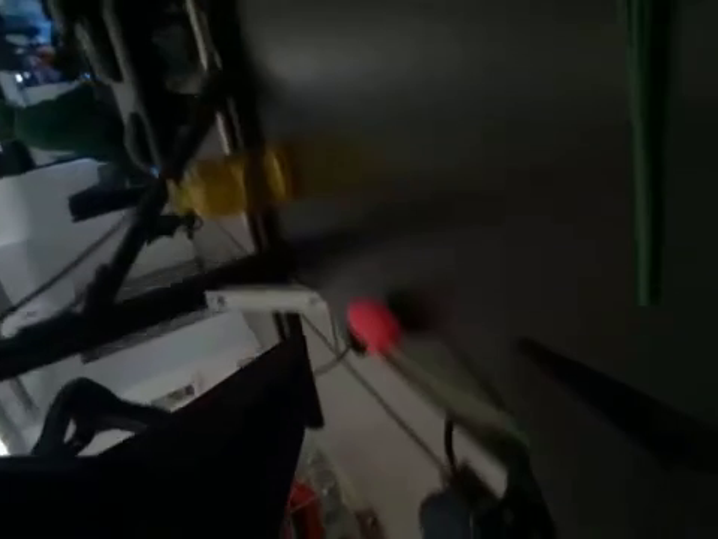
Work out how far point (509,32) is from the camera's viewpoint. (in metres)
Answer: 0.200 metres from the camera.
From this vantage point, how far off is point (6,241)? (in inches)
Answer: Approximately 191.1 inches.
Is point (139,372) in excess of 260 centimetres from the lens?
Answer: Yes
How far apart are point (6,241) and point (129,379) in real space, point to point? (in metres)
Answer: Close to 1.852 metres.
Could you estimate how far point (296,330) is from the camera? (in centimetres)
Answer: It's about 69.8 centimetres away.
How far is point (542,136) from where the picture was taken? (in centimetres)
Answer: Estimated at 20.3 centimetres.
